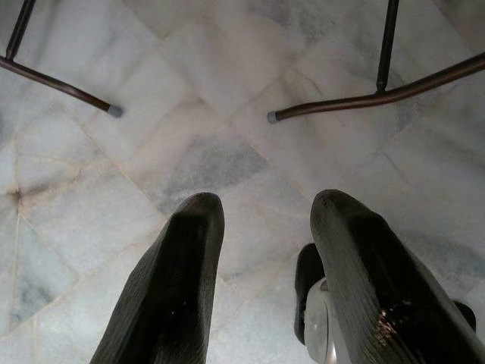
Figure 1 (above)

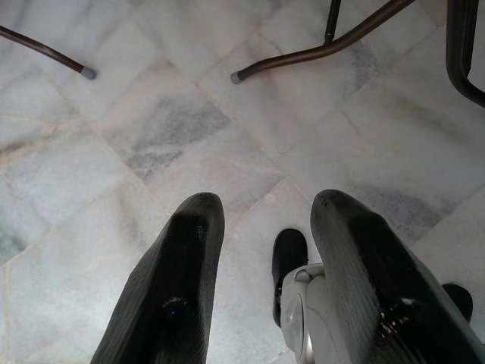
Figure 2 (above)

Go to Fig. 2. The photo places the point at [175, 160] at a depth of 683 millimetres.
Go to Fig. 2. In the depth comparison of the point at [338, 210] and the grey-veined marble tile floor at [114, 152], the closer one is the point at [338, 210].
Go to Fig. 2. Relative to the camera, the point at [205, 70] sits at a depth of 715 millimetres.
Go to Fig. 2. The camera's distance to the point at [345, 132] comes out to 663 millimetres.
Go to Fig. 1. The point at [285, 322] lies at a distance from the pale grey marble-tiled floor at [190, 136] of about 432 millimetres.
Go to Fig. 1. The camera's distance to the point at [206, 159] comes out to 668 millimetres.
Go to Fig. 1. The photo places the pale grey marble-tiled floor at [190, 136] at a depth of 680 millimetres.
